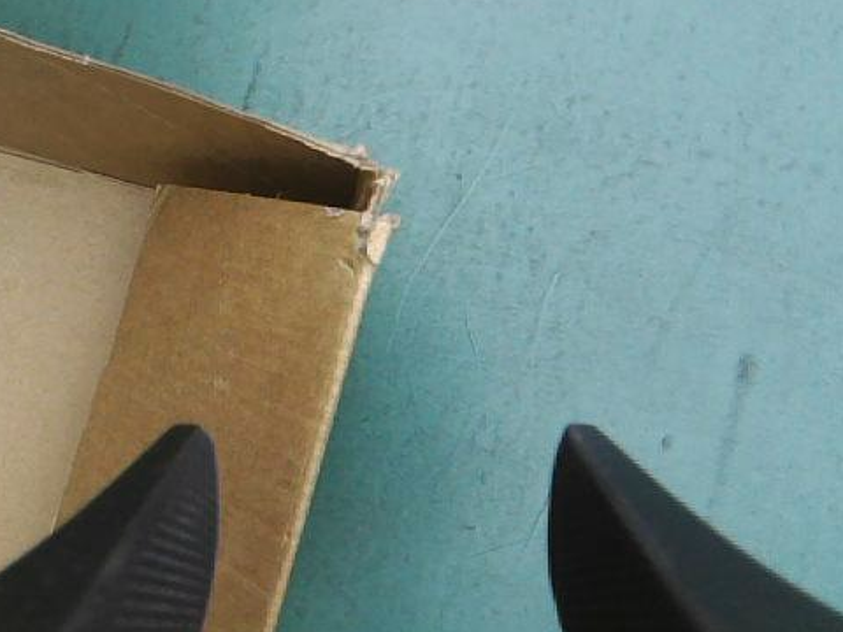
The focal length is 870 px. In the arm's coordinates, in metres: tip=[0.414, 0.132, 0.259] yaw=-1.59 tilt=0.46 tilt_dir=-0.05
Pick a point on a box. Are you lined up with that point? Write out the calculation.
Box: pixel (74, 257)
Spot straight below the gripper: (362, 403)
Offset right in the image ≈ -0.098 m
Offset up in the image ≈ 0.047 m
Image right, in the arm's axes = (cos(yaw), sin(yaw)) = (cos(-1.59), sin(-1.59)) = (-0.019, -1.000)
Image up, in the arm's axes = (-sin(yaw), cos(yaw)) = (1.000, -0.019)
Move = offset right × image right + offset up × image up = -0.098 × (-0.019, -1.000) + 0.047 × (1.000, -0.019) = (0.049, 0.097) m
Goal = tip + move = (0.414, 0.132) + (0.049, 0.097) = (0.463, 0.229) m
Distance to move = √(0.049² + 0.097²) = 0.109 m
Lined up (within 0.02 m)? 0.109 ≥ 0.02, so no
